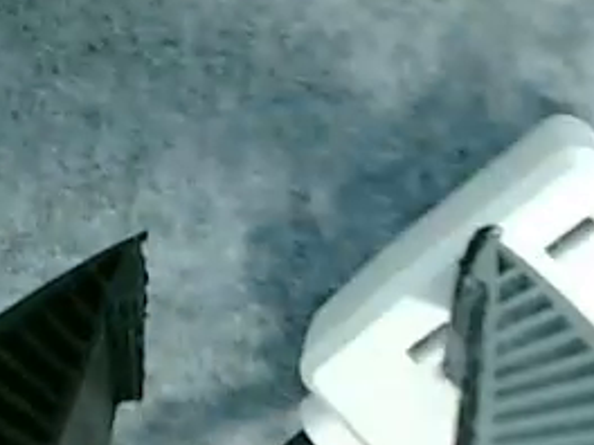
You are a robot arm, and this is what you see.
far object the spot at (97, 315) vs the white rectangular outlet socket block at pixel (529, 198) - The white rectangular outlet socket block at pixel (529, 198).
the white rectangular outlet socket block at pixel (529, 198) → the spot at (97, 315) length - 7.2 cm.
distance between the spot at (203, 405) and the spot at (235, 194) - 4.3 cm.
distance from camera to the spot at (118, 194) - 18.9 cm.
which nearer the spot at (390, 380) or the spot at (203, 405) - The spot at (390, 380).
closer one (the spot at (235, 194), the spot at (120, 349)) - The spot at (120, 349).
depth of the spot at (32, 144) - 18.8 cm.
